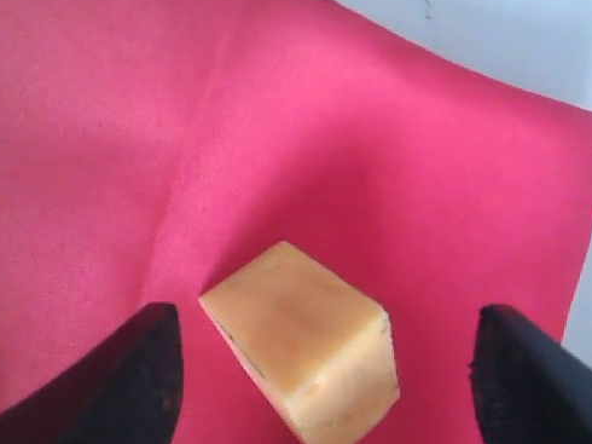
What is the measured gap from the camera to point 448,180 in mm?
202

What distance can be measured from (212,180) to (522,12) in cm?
14.1

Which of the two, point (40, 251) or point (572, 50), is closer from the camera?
point (40, 251)

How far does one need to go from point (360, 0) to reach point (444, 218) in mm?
80

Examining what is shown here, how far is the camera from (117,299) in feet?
0.56

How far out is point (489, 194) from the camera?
0.679 feet

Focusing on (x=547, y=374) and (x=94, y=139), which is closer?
(x=547, y=374)

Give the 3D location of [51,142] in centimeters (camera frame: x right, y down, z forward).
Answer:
(-6.5, -2.2, 16.3)

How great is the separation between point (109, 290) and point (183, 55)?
0.229 feet

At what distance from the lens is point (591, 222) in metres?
0.21

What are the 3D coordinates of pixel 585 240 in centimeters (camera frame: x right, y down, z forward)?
(10.6, 0.7, 21.5)

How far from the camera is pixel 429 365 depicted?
205 millimetres

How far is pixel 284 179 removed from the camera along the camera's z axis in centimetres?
18.5

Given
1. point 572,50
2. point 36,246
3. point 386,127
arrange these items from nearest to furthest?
point 36,246, point 386,127, point 572,50

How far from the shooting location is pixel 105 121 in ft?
0.55

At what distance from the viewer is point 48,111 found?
0.532ft

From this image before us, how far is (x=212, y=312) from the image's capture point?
174 millimetres

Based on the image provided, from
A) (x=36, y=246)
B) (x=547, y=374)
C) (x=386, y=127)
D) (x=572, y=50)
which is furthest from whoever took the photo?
(x=572, y=50)

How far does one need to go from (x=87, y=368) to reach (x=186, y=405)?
0.308ft

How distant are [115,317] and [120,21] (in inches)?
3.24

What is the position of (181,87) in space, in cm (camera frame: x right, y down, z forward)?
(-3.3, -3.9, 17.2)

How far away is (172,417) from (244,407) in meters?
0.07
